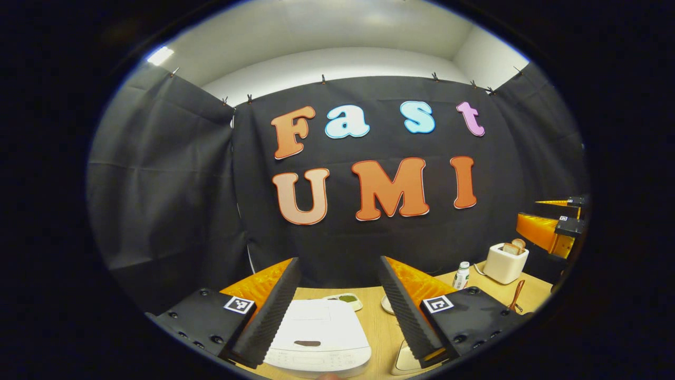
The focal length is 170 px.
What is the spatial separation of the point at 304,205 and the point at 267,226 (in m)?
0.29

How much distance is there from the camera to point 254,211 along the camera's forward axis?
0.92 meters

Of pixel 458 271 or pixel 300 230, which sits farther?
pixel 300 230

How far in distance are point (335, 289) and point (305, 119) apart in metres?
1.04

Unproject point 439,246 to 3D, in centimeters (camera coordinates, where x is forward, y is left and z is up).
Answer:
(69.7, -50.1, -29.8)

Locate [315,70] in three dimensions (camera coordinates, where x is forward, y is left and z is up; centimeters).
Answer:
(88.2, 16.6, 98.2)

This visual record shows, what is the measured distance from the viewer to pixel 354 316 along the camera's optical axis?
0.33 metres

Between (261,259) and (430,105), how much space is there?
1.45m

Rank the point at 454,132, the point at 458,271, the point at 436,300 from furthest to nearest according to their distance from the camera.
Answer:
the point at 454,132 → the point at 458,271 → the point at 436,300

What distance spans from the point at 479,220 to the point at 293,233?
1.01 meters

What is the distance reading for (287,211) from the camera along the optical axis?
86.8cm

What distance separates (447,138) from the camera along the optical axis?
2.292 ft

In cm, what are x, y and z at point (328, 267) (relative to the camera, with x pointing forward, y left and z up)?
(81.2, 5.5, -44.5)

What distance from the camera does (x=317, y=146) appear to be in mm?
836

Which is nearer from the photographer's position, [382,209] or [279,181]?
[382,209]

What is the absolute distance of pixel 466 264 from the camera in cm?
41.8

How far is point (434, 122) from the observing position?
2.350 feet

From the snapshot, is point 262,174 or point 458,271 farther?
point 262,174

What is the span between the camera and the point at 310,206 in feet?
2.77

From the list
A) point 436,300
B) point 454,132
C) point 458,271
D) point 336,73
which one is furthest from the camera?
point 336,73

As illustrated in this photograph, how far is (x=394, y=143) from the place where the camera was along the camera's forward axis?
747 mm

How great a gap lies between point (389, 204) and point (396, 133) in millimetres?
396

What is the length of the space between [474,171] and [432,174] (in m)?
0.27
